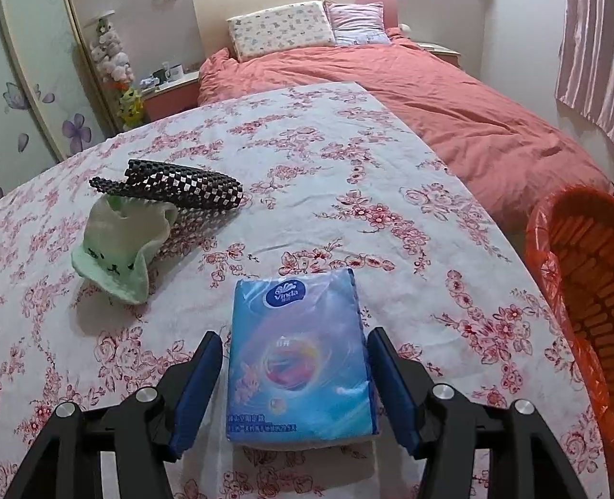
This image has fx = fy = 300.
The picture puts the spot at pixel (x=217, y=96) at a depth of 112.9 centimetres.
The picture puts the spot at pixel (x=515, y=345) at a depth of 11.4 centimetres.
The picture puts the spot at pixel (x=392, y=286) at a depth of 14.2 centimetres.
